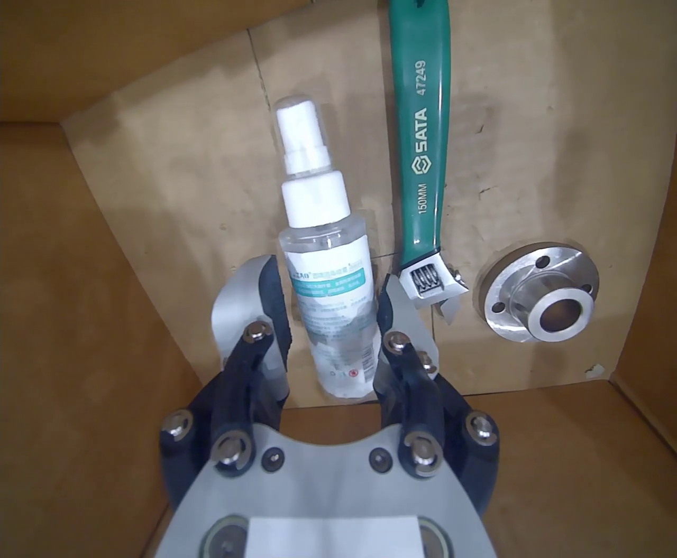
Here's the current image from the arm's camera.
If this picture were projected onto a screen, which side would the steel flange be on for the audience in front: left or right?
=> right
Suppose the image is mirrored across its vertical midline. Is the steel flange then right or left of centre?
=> left
